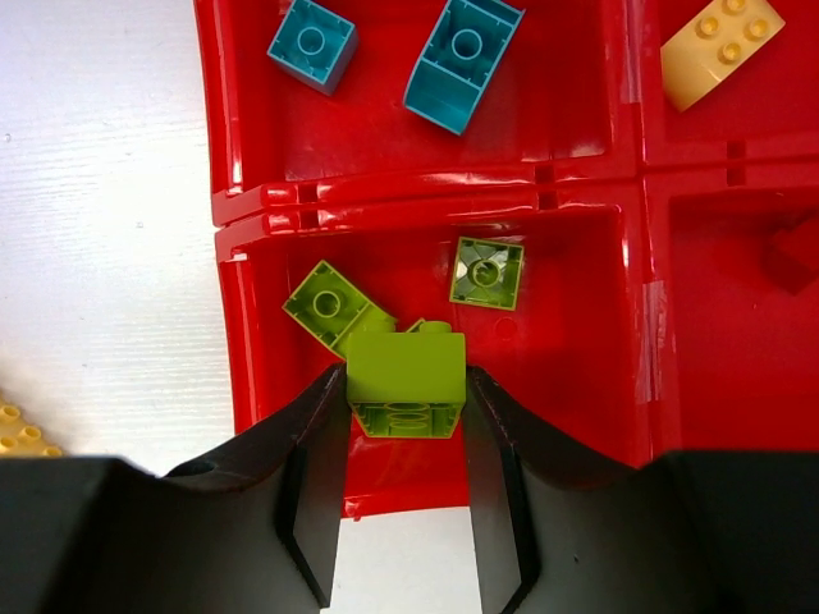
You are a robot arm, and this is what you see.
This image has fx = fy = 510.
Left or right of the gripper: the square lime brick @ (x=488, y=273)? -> Right
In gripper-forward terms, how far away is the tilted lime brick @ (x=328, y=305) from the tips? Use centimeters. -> About 7.8 cm
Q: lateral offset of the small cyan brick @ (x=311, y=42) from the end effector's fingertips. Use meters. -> 0.046 m to the left
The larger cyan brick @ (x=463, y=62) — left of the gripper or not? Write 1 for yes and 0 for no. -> 0
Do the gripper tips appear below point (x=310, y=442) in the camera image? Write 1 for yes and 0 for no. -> 0
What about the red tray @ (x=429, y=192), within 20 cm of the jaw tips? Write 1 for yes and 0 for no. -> 1
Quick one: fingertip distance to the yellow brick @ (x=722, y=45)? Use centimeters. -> About 21.9 cm
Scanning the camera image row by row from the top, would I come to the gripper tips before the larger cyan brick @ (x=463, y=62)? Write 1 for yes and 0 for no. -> 0
